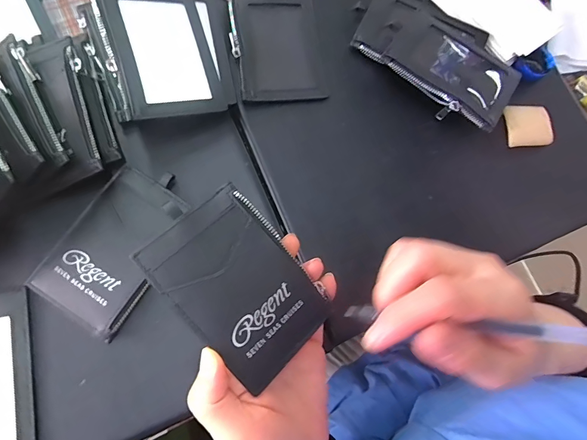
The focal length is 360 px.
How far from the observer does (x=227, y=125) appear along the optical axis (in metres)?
0.30

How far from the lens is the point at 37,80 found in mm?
258

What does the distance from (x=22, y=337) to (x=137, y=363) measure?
7.7 cm

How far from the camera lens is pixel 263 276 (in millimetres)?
223

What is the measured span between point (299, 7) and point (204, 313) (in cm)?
27.5

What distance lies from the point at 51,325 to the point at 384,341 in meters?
0.23

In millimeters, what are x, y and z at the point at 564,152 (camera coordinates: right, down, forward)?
(240, -59, 319)

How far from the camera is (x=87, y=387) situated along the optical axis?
24.6 centimetres

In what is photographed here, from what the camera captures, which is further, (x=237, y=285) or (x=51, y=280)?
(x=51, y=280)

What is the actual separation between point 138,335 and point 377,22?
321 millimetres

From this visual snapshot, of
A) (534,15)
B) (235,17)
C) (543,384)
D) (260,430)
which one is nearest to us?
(260,430)

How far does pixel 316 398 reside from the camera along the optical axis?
9.41 inches

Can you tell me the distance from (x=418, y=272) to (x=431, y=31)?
23.3cm

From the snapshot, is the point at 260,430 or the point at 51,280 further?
the point at 51,280

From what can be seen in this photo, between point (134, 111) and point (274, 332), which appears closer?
point (274, 332)

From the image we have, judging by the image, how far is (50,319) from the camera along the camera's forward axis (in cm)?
25.0

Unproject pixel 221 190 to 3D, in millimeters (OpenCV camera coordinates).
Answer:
(-46, -19, 229)

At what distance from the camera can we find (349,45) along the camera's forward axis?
0.32 meters

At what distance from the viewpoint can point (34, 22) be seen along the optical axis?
31.4 centimetres

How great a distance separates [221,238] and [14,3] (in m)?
0.30

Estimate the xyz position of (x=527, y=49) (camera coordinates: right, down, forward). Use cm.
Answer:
(22.9, -16.7, 35.2)

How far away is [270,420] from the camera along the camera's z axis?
8.13 inches

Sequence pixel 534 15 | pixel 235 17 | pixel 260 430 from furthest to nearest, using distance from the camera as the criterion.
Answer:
pixel 534 15 > pixel 235 17 > pixel 260 430
